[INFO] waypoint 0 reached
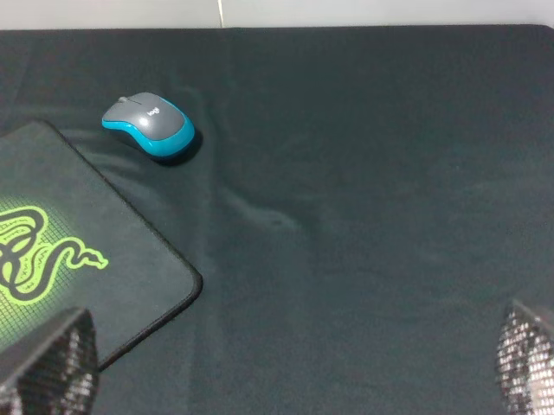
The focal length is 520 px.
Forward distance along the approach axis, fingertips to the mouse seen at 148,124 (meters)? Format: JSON {"result_m": 0.360}
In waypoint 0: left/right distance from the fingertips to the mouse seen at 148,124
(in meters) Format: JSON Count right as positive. {"right_m": -0.115}
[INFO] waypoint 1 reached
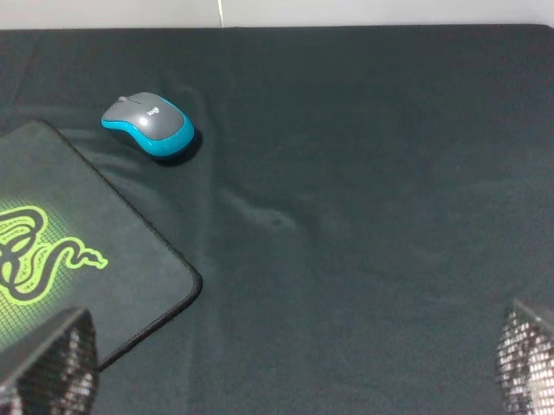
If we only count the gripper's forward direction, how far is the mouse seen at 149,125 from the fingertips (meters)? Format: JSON {"result_m": 0.358}
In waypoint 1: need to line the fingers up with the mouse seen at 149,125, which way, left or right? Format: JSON {"result": "left"}
